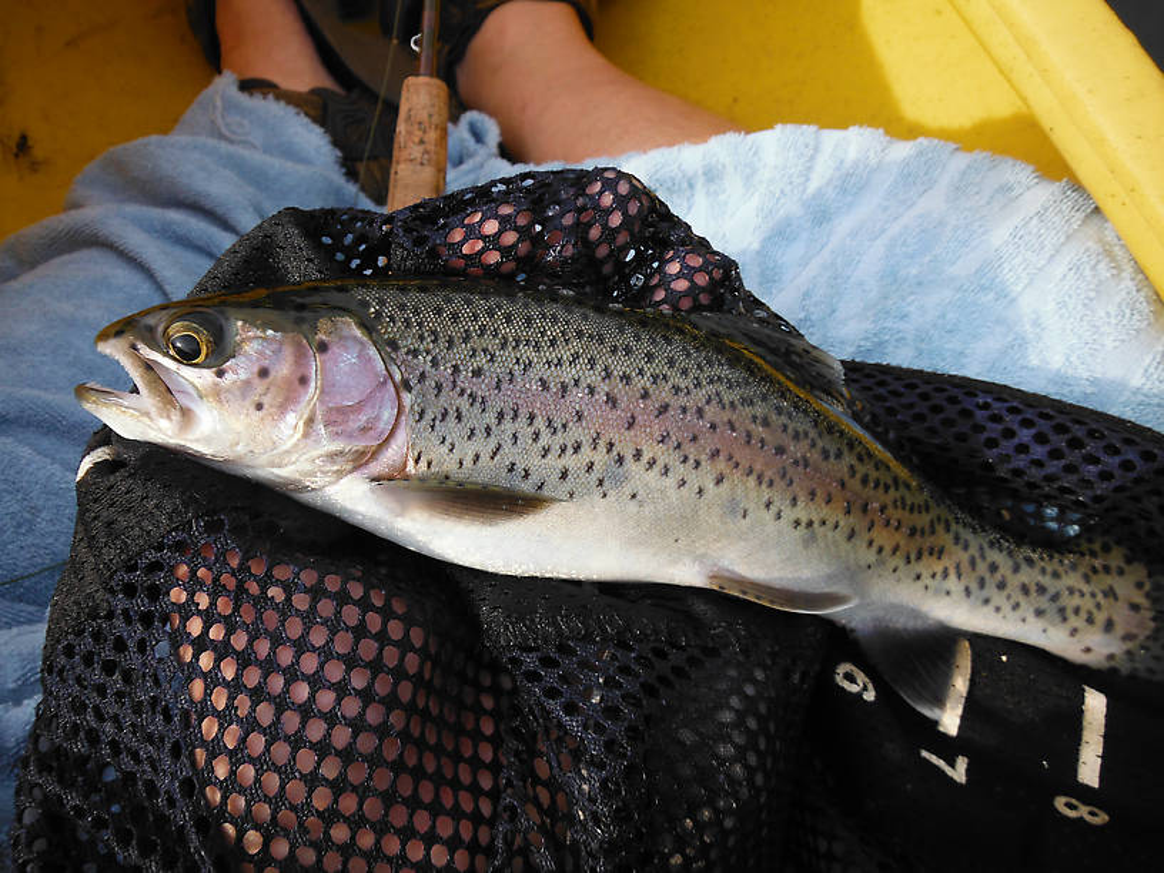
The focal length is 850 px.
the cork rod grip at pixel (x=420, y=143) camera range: 39.3 centimeters
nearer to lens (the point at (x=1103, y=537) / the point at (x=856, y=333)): The point at (x=1103, y=537)
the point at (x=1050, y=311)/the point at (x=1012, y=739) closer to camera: The point at (x=1012, y=739)
